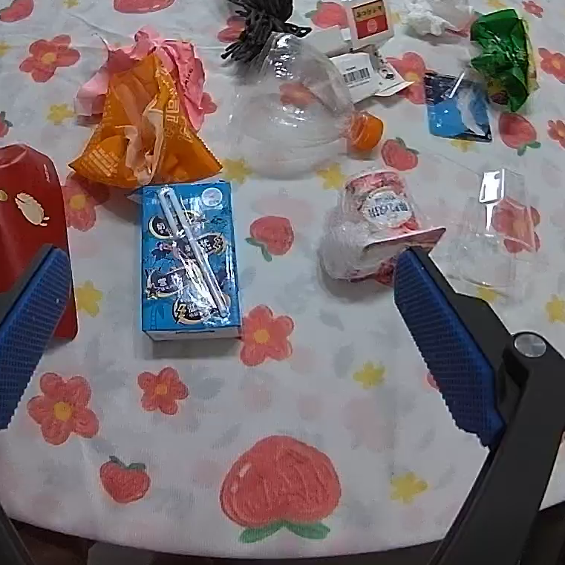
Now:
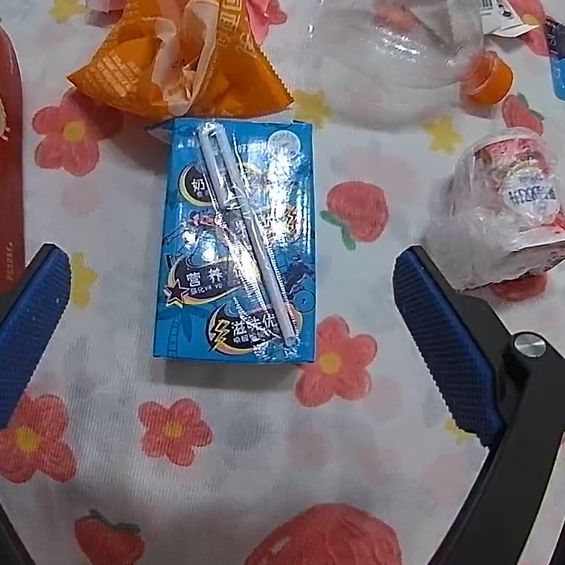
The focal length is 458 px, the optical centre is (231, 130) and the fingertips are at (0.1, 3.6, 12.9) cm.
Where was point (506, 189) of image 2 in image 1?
[366, 208]
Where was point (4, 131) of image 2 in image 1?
[42, 221]
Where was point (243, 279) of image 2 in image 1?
[192, 279]
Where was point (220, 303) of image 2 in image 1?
[179, 294]
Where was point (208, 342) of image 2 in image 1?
[174, 318]
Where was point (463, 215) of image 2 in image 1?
[335, 229]
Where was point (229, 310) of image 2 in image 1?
[185, 298]
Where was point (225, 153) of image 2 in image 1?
[175, 205]
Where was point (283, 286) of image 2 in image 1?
[216, 281]
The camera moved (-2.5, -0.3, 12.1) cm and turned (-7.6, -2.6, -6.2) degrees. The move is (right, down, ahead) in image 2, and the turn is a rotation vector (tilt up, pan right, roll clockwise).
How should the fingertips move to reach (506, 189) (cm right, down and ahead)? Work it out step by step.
In image 1: (366, 208)
Lens distortion: too large to triangulate
Estimated depth ≈ 18.4 cm
Right of the camera ≈ 12.8 cm
Down from the camera ≈ 2.7 cm
From the fingertips = (right, down, depth) − fingertips = (12.8, 2.7, 18.4) − (0.1, 3.6, 12.9) = (12.7, -0.9, 5.5) cm
Would closing now pinch that exact spot? no
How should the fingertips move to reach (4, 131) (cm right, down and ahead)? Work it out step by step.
In image 1: (42, 221)
Lens distortion: too large to triangulate
Estimated depth ≈ 20.6 cm
Right of the camera ≈ -11.2 cm
Down from the camera ≈ 0.0 cm
From the fingertips = (right, down, depth) − fingertips = (-11.2, 0.0, 20.6) − (0.1, 3.6, 12.9) = (-11.3, -3.6, 7.7) cm
Would closing now pinch that exact spot? no
